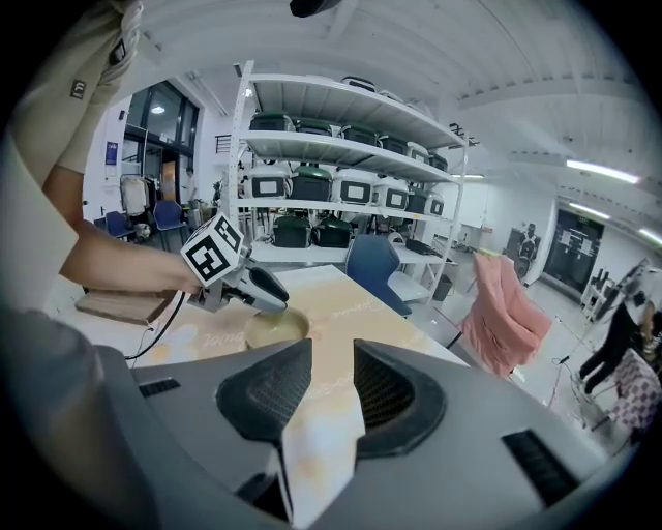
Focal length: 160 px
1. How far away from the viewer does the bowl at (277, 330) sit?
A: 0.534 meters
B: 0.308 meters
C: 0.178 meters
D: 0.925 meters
B
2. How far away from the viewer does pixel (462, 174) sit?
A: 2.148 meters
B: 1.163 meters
B
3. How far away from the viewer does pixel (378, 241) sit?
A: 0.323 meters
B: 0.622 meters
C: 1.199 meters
C
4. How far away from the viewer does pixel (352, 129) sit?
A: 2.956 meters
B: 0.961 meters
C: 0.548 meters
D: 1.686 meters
B
